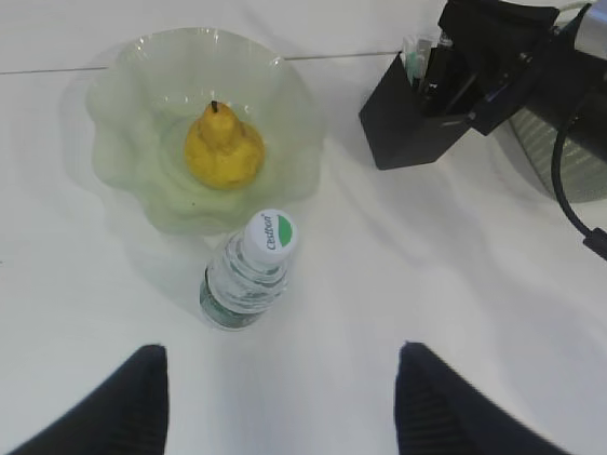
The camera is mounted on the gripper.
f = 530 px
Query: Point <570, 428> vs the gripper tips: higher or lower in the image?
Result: lower
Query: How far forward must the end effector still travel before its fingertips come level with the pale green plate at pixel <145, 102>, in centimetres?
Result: ~42.8cm
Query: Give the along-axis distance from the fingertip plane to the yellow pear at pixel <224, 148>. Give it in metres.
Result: ~0.364m
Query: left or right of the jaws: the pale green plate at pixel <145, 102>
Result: left
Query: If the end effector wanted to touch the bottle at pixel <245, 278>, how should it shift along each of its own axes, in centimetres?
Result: 2.3cm to the left, 7.8cm down, 22.2cm forward
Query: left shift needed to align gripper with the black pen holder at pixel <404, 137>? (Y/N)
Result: N
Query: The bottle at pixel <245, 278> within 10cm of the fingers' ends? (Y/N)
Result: N
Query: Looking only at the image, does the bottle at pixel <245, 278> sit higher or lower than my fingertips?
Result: higher
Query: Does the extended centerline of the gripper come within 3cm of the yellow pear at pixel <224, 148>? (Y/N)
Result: N
